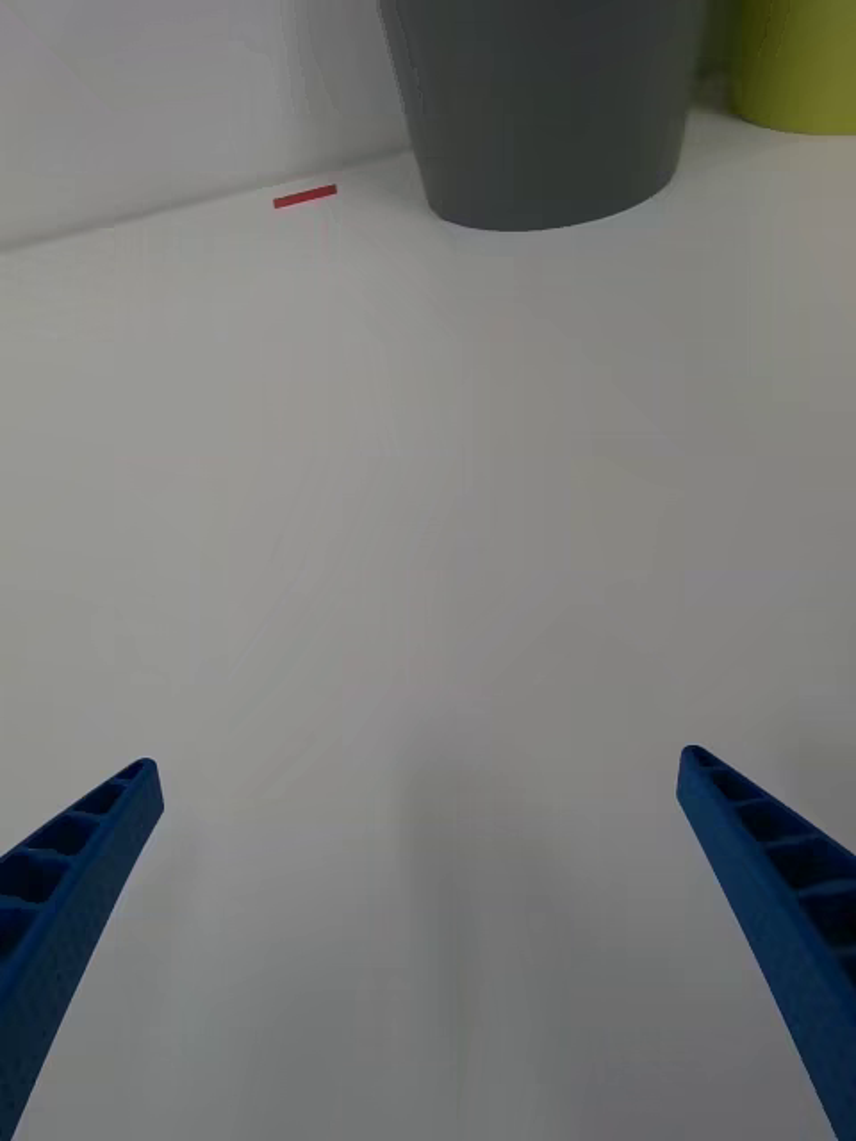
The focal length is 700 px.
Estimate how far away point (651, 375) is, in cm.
29.0
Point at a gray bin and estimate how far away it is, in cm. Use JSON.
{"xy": [535, 107], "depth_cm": 35.0}
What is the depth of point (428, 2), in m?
0.329
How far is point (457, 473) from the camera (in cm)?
27.0
